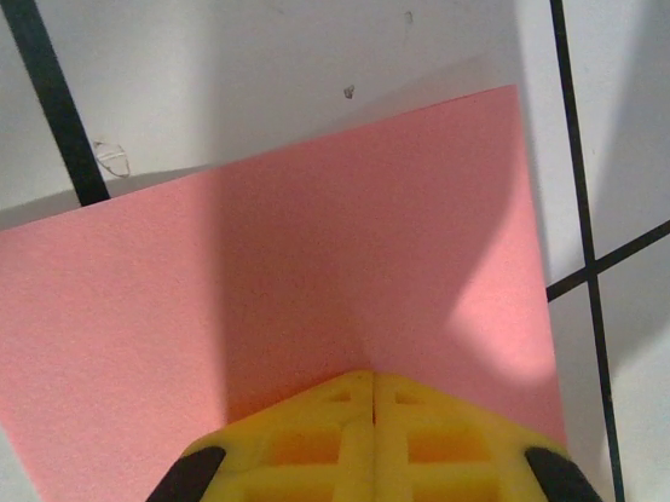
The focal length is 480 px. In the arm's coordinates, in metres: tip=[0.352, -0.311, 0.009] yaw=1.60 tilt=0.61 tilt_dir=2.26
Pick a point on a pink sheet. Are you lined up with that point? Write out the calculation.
Pink sheet: pixel (149, 316)
Spot straight below the gripper: (367, 396)
Error right in the image ≈ -0.038 m
Error up in the image ≈ 0.021 m
Image right, in the arm's axes = (cos(yaw), sin(yaw)) = (cos(1.60), sin(1.60)) = (-0.029, 1.000)
Image up, in the arm's axes = (-sin(yaw), cos(yaw)) = (-1.000, -0.029)
Move = error right * image right + error up * image up = -0.038 * (-0.029, 1.000) + 0.021 * (-1.000, -0.029) = (-0.020, -0.039) m
Target = tip + move = (0.352, -0.311) + (-0.020, -0.039) = (0.332, -0.350) m
Length of the move = sqrt((-0.020)^2 + (-0.039)^2) = 0.044 m
Lined up (within 0.02 m)? 0.044 >= 0.02, so no
